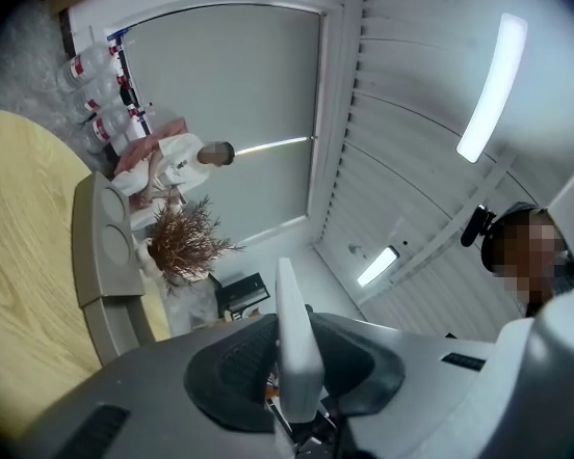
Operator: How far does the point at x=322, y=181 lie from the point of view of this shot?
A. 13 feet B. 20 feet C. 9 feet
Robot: C.
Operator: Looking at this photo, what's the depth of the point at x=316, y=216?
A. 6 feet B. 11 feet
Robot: B.
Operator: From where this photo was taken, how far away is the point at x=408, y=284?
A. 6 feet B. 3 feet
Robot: A.
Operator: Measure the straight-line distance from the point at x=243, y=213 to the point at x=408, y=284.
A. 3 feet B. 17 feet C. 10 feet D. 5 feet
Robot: C.
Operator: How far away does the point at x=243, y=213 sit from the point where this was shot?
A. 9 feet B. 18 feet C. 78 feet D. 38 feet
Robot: A.
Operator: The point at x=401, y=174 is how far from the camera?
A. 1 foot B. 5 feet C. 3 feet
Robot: B.
